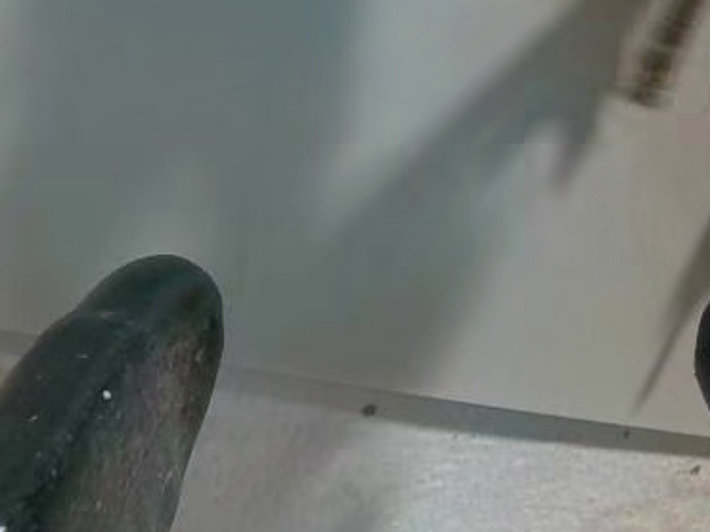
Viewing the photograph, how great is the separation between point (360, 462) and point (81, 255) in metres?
0.096

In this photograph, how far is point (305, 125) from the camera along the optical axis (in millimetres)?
167

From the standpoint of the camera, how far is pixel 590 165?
18.6cm

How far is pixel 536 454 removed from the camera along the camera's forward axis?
0.769 feet

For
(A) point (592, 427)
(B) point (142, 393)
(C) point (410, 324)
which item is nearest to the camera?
(B) point (142, 393)

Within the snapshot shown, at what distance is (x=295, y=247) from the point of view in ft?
0.593

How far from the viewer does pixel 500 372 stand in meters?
0.214

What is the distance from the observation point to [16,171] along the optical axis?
160 mm

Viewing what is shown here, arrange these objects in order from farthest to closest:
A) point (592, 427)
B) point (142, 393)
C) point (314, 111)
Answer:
point (592, 427) > point (314, 111) > point (142, 393)

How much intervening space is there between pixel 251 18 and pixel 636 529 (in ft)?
0.689

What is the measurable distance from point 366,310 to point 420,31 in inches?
2.72

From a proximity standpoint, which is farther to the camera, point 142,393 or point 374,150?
point 374,150

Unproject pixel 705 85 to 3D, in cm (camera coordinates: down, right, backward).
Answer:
(-4.4, 8.5, -18.2)

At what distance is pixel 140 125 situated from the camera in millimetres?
160

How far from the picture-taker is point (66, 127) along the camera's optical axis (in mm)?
158

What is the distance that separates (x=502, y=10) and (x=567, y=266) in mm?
70

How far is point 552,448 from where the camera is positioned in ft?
0.770

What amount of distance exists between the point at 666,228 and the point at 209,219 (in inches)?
4.60

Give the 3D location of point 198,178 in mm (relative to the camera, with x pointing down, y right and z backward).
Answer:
(-19, -33, -168)

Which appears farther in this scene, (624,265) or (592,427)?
(592,427)

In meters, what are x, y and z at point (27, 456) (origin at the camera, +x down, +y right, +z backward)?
(0.014, -0.025, -0.062)

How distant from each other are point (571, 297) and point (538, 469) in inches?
2.47
